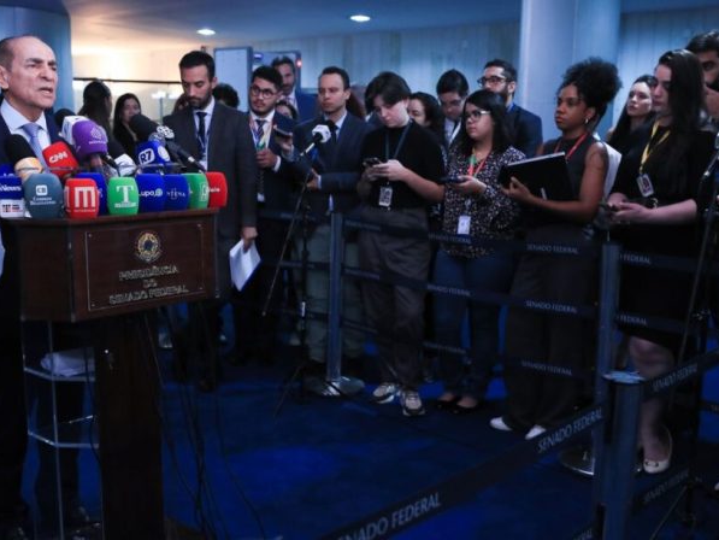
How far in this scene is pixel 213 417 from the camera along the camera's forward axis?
160 inches

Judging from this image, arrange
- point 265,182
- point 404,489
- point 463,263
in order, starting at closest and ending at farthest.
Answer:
point 404,489
point 463,263
point 265,182

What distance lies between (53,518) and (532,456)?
1597 millimetres

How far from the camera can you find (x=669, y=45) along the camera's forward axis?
10278 mm

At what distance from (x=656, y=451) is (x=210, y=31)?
37.4 ft

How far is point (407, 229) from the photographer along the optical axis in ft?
13.3

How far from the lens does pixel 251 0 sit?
32.5 feet

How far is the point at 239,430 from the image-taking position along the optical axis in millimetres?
3864

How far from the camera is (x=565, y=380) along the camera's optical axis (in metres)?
3.64

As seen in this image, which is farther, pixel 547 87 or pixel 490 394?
pixel 547 87

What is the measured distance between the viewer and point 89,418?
225 cm

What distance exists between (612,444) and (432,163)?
2.64m

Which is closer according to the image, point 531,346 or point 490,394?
point 531,346

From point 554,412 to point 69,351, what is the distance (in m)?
2.33

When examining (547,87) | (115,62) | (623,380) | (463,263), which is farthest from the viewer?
(115,62)

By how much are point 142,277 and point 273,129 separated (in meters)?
2.99

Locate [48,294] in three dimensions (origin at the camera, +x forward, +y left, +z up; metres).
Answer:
(1.81, 0.70, -0.06)

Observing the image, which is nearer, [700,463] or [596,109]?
[700,463]

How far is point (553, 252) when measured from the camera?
3.51 metres

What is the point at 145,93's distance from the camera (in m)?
15.5

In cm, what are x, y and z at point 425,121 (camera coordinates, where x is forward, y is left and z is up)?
(513, -42, 95)

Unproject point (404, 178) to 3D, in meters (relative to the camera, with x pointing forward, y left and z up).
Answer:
(4.01, -0.22, 0.45)

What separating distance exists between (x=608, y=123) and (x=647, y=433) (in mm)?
6057
